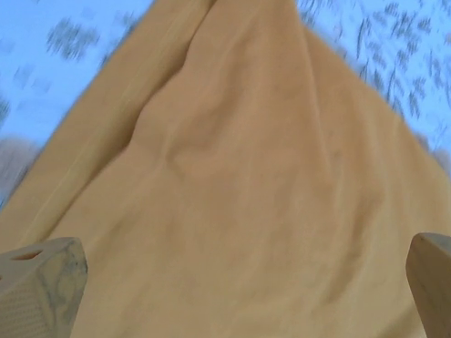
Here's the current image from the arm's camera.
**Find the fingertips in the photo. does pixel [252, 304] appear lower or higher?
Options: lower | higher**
lower

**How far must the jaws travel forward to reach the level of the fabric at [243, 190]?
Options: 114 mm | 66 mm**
114 mm

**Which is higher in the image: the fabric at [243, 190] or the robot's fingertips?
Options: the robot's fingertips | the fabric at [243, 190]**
the fabric at [243, 190]

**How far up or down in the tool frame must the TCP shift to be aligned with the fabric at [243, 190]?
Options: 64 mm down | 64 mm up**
64 mm down

